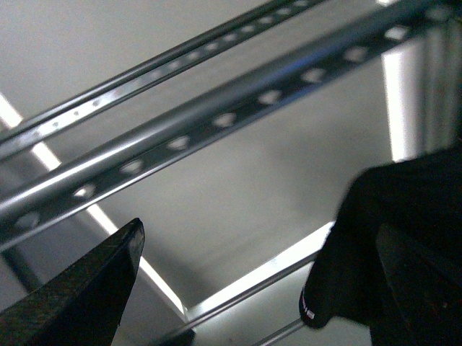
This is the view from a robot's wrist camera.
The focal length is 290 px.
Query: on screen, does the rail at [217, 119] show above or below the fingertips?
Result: above
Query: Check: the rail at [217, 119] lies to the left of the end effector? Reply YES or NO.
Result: YES
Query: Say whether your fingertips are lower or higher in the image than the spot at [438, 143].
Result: lower
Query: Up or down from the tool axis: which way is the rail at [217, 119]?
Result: down
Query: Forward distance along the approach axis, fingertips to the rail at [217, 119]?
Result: 0.219m
